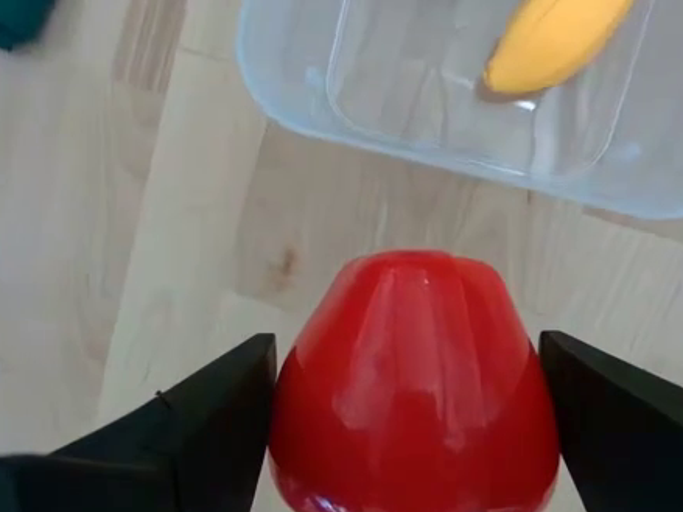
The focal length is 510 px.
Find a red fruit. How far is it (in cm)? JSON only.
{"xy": [413, 438], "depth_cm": 7.7}
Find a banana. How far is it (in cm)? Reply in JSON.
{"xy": [568, 16], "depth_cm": 16.7}
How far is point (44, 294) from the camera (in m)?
0.242
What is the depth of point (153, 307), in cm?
23.7
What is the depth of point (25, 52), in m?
0.224
